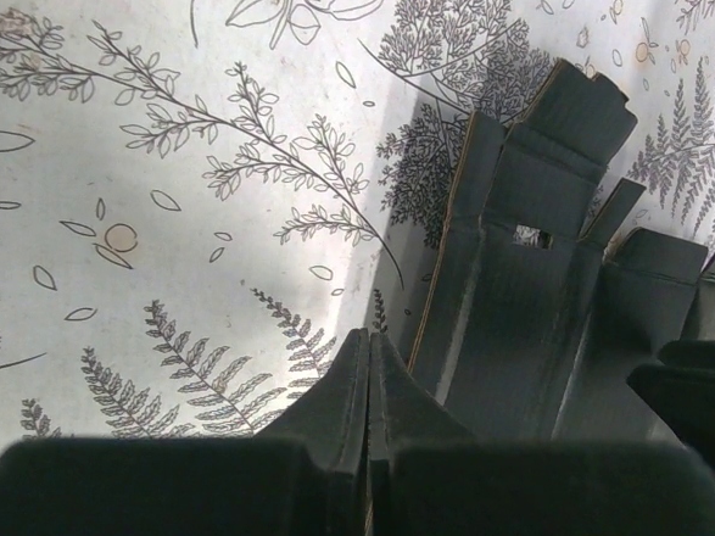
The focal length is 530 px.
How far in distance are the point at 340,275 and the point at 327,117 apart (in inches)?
1.93

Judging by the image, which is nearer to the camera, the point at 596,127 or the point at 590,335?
the point at 596,127

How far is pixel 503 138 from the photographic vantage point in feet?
0.614

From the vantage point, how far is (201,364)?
0.152 m

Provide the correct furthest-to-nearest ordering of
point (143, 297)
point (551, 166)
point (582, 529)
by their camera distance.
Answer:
point (551, 166) > point (143, 297) > point (582, 529)

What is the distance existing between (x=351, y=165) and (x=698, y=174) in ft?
0.700

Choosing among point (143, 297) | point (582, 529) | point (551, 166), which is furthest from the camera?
point (551, 166)

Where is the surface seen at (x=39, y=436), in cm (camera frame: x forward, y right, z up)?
(13.8, -8.3, -4.4)

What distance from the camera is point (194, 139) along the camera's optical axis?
0.136 metres

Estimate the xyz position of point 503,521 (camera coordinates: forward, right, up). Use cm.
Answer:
(3.0, 0.9, -1.5)

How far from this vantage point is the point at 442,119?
175 mm

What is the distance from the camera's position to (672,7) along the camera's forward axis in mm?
223

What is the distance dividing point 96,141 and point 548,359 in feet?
0.650

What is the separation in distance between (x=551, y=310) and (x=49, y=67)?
198mm

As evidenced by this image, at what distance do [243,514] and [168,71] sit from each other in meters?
0.123

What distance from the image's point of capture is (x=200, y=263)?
0.145 meters

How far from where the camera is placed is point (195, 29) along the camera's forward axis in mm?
130

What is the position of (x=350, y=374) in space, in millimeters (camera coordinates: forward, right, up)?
(107, -1, -22)

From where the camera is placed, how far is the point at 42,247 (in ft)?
0.409

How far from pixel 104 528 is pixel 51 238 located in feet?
0.369

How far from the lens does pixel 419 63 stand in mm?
165

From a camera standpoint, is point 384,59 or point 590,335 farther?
point 590,335

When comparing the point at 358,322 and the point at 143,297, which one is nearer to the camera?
the point at 143,297
